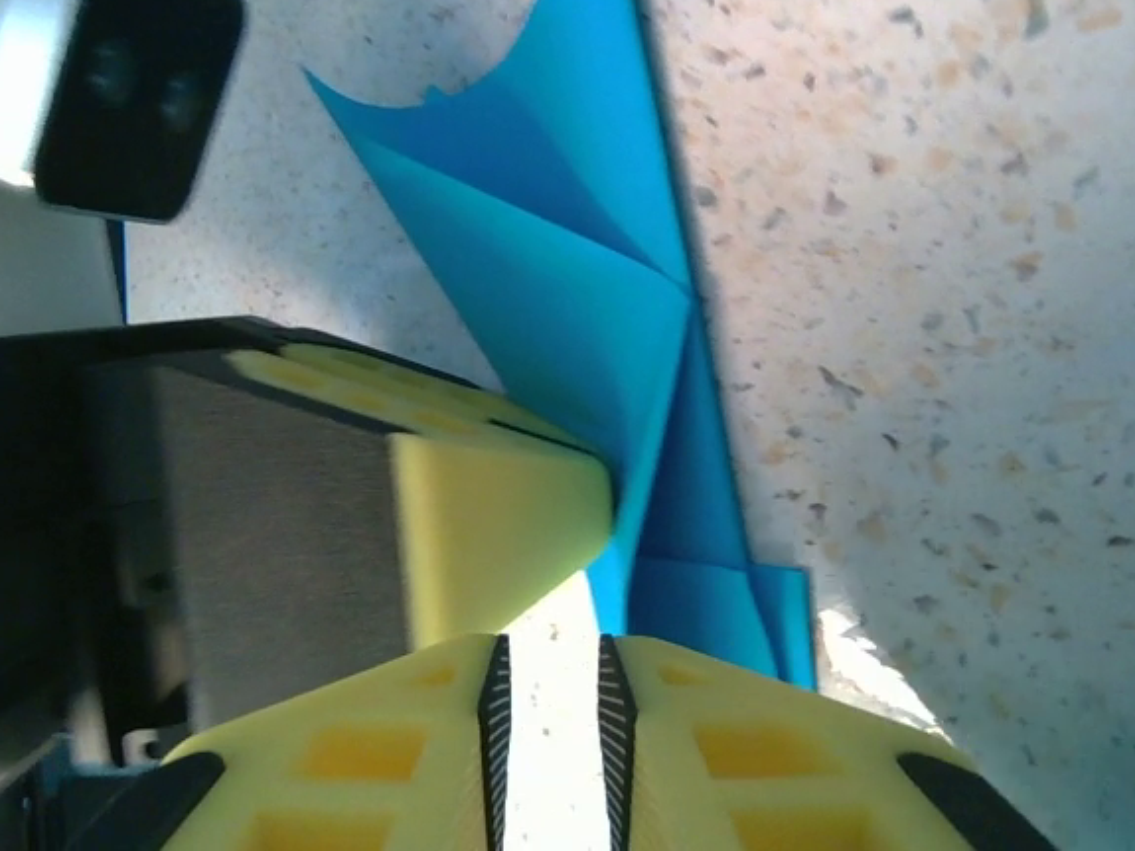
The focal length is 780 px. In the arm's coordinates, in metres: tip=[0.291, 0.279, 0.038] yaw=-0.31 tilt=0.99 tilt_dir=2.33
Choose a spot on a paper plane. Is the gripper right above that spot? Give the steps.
Paper plane: at (581, 299)
Going straight down, the gripper lands at: (724, 618)
Gap right in the picture: about -0.029 m
Gap up in the picture: about 0.047 m
Picture right, in the arm's axes = (cos(yaw), sin(yaw)) = (cos(-0.31), sin(-0.31)) = (0.952, -0.305)
Picture up, in the arm's axes = (-sin(yaw), cos(yaw)) = (0.305, 0.952)
Move = gap right * picture right + gap up * picture up = -0.029 * (0.952, -0.305) + 0.047 * (0.305, 0.952) = (-0.013, 0.054) m
Target = tip + move = (0.291, 0.279) + (-0.013, 0.054) = (0.278, 0.333) m
Length of the move = sqrt((-0.013)^2 + 0.054^2) = 0.056 m
Lined up (within 0.02 m)? 0.056 >= 0.02, so no
